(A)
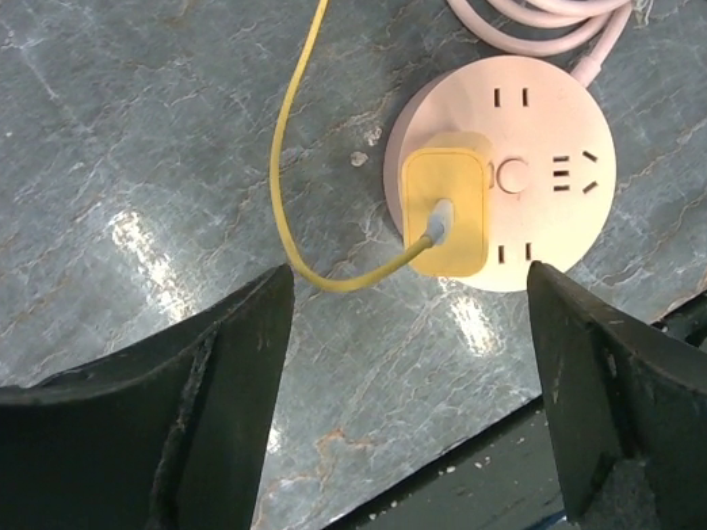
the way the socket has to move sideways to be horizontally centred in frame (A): left.
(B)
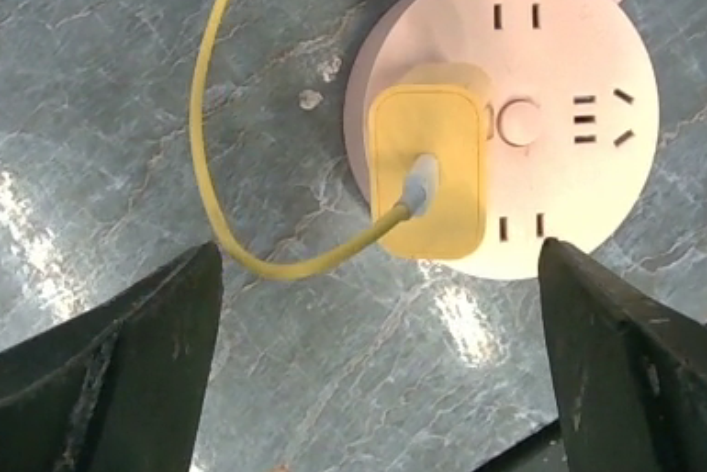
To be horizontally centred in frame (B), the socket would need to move left.
